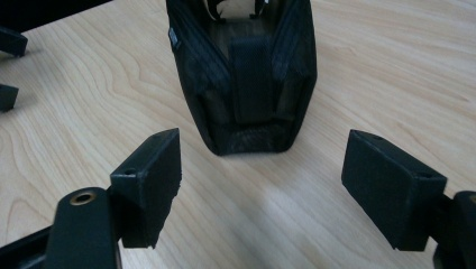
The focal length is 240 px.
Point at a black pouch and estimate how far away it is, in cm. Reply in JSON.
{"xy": [247, 64], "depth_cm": 10.7}
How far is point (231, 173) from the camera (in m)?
0.158
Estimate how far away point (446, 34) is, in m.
0.243
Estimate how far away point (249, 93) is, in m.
0.119
